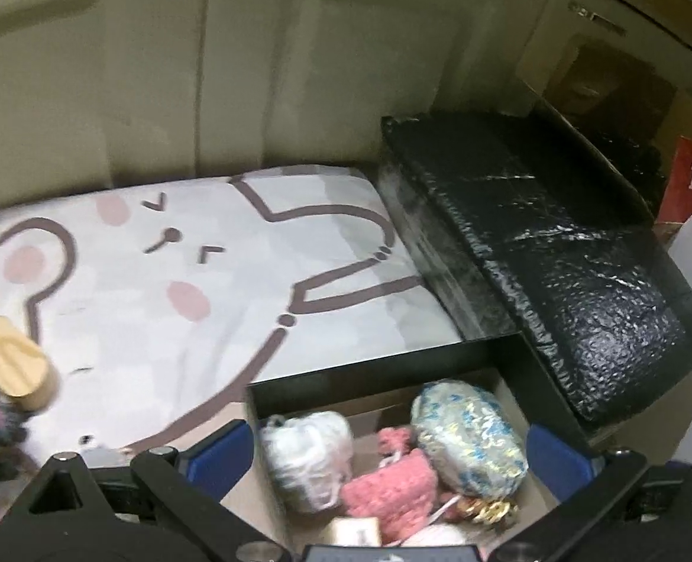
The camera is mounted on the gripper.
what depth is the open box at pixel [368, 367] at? 25.9cm
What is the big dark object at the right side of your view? It is a long block or box with a shiny black, plastic-like covering.
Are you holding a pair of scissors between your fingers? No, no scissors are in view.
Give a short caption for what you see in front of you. Open box of soft items beside a cartoon-print mat
